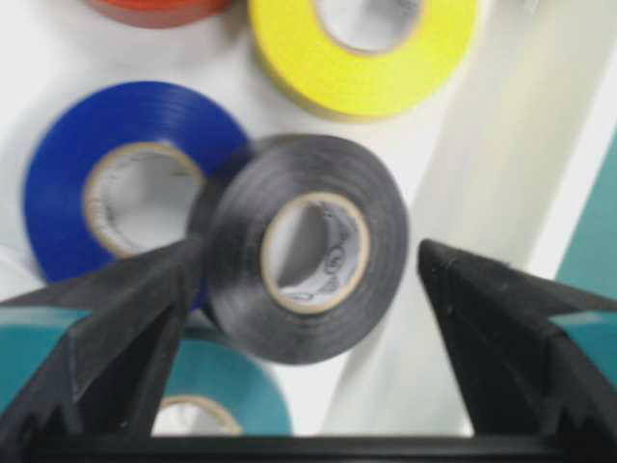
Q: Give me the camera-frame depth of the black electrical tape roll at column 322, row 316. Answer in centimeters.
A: 19.3
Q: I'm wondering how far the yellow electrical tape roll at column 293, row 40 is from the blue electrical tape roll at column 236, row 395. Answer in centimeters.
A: 11.5
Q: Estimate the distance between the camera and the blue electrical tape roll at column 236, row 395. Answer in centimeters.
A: 19.5
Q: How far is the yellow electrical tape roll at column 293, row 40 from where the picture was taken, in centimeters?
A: 19.5
